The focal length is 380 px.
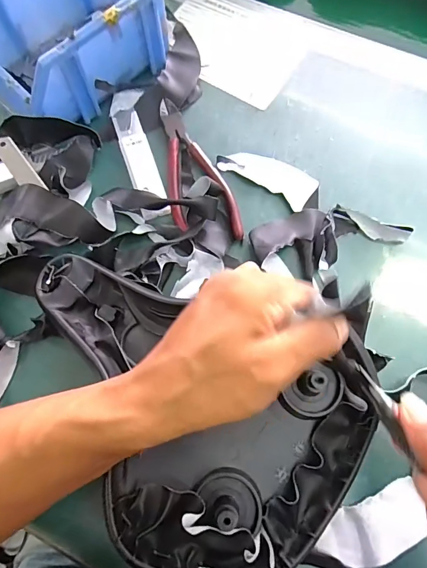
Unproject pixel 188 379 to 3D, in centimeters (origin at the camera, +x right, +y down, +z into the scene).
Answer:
(-1.1, 4.1, 16.5)

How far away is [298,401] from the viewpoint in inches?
9.37

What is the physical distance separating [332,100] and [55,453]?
0.387 meters

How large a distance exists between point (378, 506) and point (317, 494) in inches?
2.54

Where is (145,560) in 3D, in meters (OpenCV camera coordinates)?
(-0.035, 0.145, 0.199)

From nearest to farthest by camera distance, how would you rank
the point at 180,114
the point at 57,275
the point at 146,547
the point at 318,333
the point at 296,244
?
the point at 318,333
the point at 146,547
the point at 57,275
the point at 296,244
the point at 180,114

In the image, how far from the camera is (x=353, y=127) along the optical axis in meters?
0.375

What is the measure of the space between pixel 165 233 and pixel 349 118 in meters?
0.220

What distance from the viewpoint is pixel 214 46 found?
405mm

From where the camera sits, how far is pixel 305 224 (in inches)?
12.85

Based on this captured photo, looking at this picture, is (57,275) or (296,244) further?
(296,244)

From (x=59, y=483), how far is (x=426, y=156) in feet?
1.290

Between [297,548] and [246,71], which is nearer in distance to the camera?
[297,548]

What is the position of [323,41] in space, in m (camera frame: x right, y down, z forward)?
(0.118, -0.260, 0.408)

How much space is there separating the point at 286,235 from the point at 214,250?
0.062 m

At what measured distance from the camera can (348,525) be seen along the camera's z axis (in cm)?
26.0

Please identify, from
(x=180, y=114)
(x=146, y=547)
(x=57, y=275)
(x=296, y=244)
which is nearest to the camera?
(x=146, y=547)

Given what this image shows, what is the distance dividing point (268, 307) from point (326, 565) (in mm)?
193

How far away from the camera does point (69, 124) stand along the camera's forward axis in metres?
0.350

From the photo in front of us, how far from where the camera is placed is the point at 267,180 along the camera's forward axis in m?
0.347

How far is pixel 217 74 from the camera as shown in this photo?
39.0cm

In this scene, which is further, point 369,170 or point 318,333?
point 369,170

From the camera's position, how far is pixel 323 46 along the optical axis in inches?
15.99
